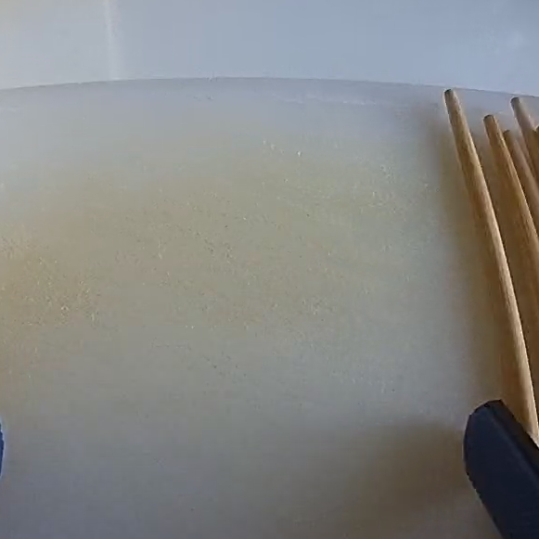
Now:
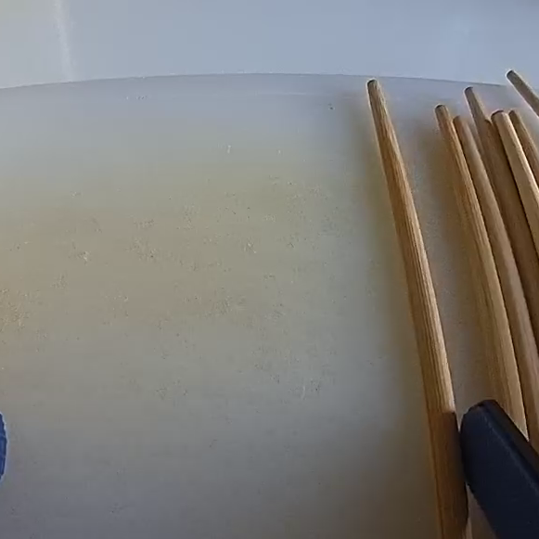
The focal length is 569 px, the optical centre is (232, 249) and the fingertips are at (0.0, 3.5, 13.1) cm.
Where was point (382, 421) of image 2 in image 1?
[446, 421]
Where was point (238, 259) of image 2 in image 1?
[312, 260]
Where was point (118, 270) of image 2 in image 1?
[189, 266]
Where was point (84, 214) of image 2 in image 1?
[153, 211]
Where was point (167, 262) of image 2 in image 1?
[240, 260]
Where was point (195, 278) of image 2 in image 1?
[268, 277]
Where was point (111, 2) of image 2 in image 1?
[166, 3]
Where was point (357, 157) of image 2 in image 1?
[435, 166]
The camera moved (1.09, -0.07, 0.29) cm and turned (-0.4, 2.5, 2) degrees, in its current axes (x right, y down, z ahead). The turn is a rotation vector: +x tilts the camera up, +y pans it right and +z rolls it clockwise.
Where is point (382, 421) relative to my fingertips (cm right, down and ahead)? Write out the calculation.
In image 1: (446, 421)
Lens distortion: too large to triangulate
Depth ~ 11.7 cm
Right of the camera ~ 3.3 cm
Down from the camera ~ 3.7 cm
Offset = (right, down, depth) - fingertips = (3.3, 3.7, 11.7) - (0.0, 3.5, 13.1) = (3.3, 0.2, -1.4) cm
Between the fingers? maybe
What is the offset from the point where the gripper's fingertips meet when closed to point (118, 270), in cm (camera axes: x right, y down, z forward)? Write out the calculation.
In image 1: (189, 266)
Lens distortion: small
With the camera's turn undone = (189, 266) rotated by (0.4, -2.5, -2) degrees = (165, 264)
Shift in x = 165 - 118 = 47 px
Pixels from centre = 165 - 232 = -67 px
Depth = (focal length * move right - pixels from centre * move ahead) / shift = (569 * 1.09 - (-67) * 0.29) / 47 = (620.21 - (-19.43)) / 47 = 639.64 / 47 = 13.6 cm
Right of the camera = (x - centre x) * depth / focal length = (118 - 232) * 13.6 / 569 = -2.7 cm
Down from the camera = (y - centre y) * depth / focal length = (270 - 249) * 13.6 / 569 = 0.5 cm
Offset = (right, down, depth) - fingertips = (-2.7, 0.5, 13.6) - (0.0, 3.5, 13.1) = (-2.7, -3.0, 0.5) cm
Between the fingers? no
